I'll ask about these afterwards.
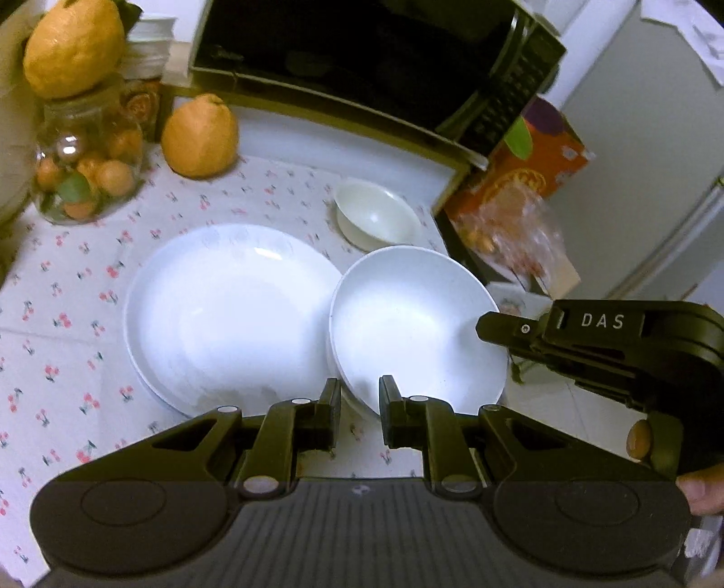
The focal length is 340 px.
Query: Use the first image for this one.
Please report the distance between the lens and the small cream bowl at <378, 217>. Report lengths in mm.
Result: 428mm
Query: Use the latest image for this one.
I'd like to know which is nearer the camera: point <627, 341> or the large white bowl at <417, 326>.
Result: point <627, 341>
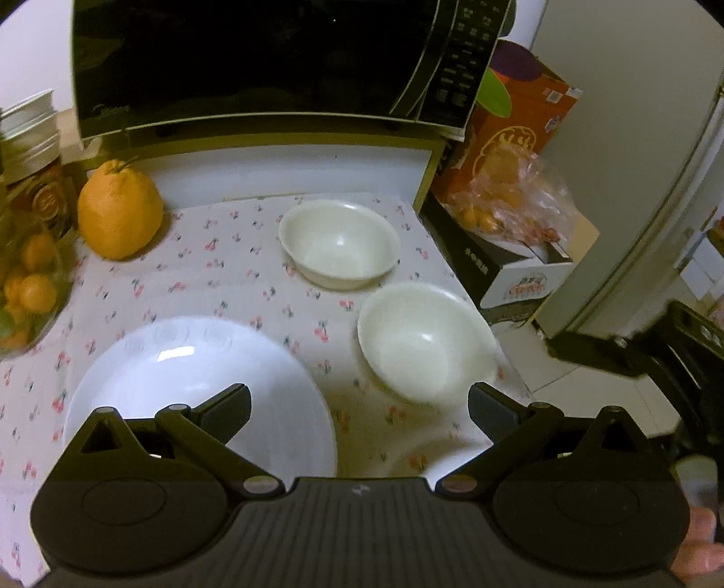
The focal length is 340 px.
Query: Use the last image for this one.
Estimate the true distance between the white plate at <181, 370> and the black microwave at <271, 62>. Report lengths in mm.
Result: 274mm
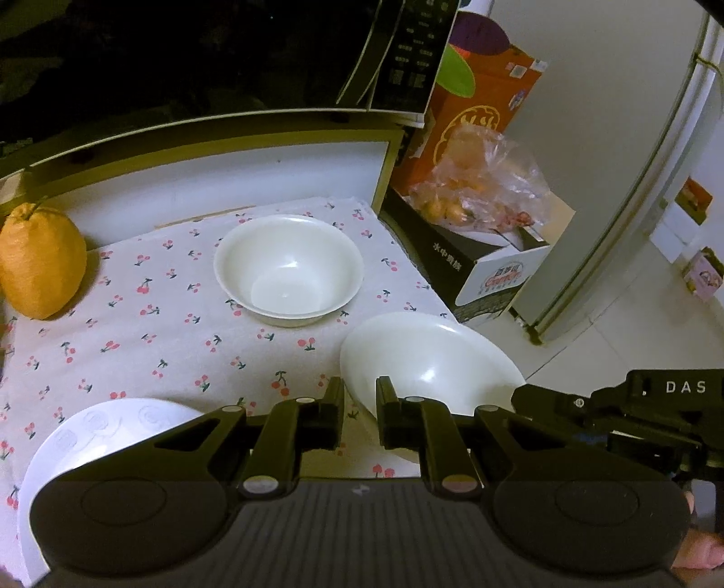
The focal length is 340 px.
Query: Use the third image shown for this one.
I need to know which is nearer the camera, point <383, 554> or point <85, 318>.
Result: point <383, 554>
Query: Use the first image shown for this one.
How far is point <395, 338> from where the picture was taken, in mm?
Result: 215mm
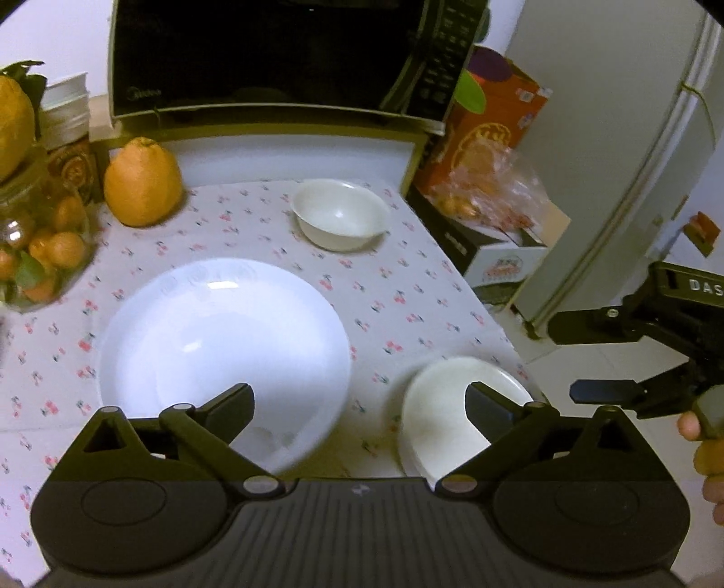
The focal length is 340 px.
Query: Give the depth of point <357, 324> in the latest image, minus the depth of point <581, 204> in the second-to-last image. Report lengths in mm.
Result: -236mm
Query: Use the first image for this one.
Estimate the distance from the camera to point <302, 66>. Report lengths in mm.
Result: 310mm
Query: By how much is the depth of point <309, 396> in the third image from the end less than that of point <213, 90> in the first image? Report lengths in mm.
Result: 153mm
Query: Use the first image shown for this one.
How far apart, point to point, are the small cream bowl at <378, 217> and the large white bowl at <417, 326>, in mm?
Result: 243mm
